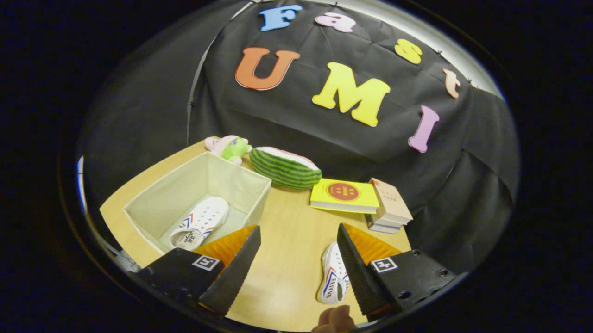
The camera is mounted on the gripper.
- the table located at (287, 259) depth: 305 mm
- nearest to cam (the surface at (397, 157)|the watermelon-shaped plush located at (285, 167)): the watermelon-shaped plush located at (285, 167)
- the yellow book located at (343, 194) observed depth: 543 mm
- the surface at (276, 187) camera range: 575 mm
- viewer distance to the surface at (228, 107): 699 mm
- the surface at (331, 94) or the surface at (356, 267) nearer camera: the surface at (356, 267)
- the surface at (312, 227) observed depth: 444 mm
